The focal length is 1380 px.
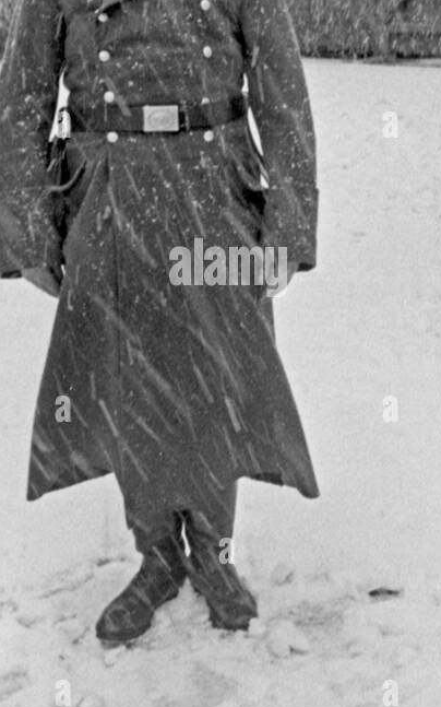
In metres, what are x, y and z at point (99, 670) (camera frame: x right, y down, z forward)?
(-0.28, 0.73, 3.20)

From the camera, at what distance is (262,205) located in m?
3.23

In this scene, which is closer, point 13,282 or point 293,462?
point 293,462

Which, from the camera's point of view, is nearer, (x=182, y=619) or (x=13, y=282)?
(x=182, y=619)

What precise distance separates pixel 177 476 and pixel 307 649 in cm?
50

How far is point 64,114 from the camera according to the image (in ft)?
10.9

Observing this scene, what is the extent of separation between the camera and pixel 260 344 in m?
3.23

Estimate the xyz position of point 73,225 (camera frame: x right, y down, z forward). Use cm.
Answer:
(-34, -30, 320)

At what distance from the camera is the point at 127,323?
3.19m

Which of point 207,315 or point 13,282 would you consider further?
point 13,282

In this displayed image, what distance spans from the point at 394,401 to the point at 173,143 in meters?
1.88

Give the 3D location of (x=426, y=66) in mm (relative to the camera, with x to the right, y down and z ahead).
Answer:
(1557, -2173, 10394)

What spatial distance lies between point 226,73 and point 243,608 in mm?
1271

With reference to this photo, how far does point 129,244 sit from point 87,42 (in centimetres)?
46

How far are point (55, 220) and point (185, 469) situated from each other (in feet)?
2.16

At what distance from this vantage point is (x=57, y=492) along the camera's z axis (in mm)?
4319

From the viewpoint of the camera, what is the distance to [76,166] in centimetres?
319

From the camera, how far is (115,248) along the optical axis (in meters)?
3.16

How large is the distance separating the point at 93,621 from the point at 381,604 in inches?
28.2

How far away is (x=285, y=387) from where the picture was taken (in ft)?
10.7

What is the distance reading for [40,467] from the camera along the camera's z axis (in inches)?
129
